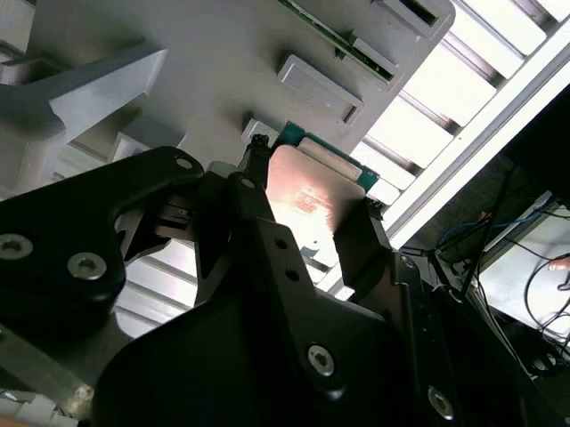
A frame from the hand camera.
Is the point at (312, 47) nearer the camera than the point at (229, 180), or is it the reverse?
point at (229, 180)
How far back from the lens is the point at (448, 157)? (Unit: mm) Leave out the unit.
265
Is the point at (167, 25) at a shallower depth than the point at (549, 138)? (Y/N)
Y
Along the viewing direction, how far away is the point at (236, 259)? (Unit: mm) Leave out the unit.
88
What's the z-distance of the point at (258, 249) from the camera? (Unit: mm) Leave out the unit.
82
